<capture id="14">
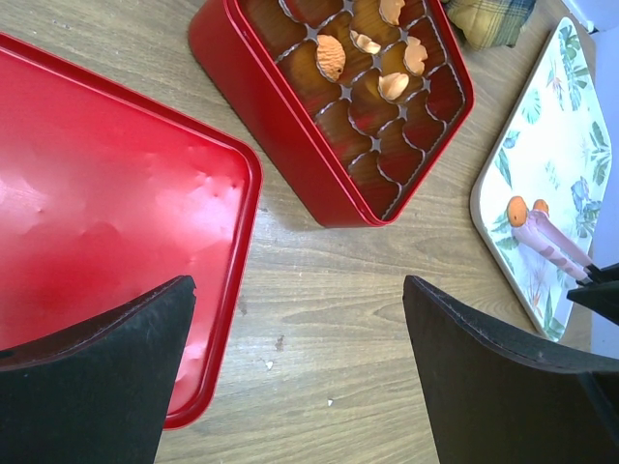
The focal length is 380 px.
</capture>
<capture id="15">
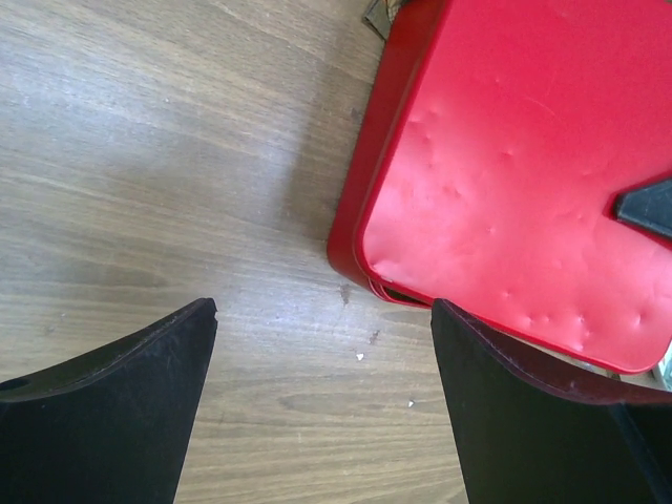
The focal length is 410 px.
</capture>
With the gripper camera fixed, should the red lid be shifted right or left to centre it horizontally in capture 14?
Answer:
right
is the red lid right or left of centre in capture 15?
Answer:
right
